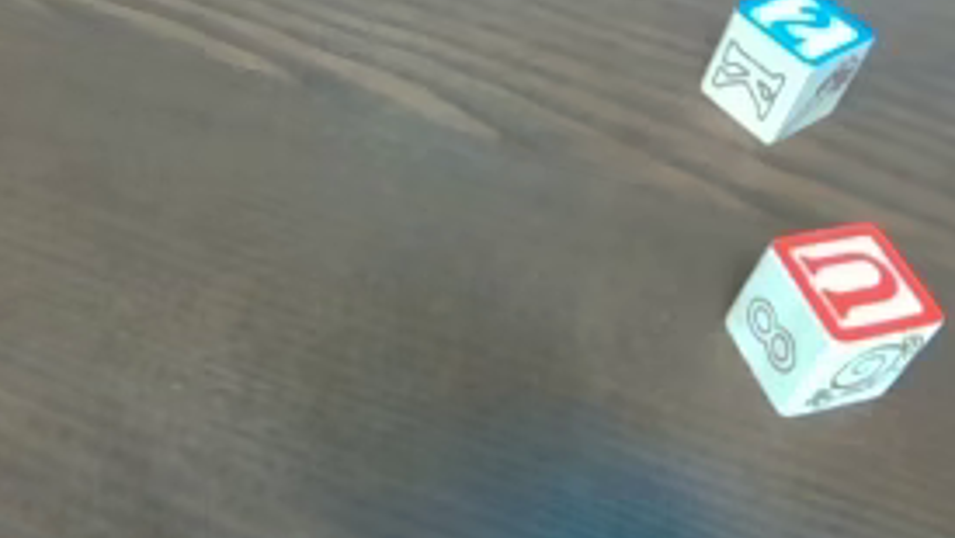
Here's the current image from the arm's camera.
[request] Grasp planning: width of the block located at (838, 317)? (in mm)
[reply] 42 mm
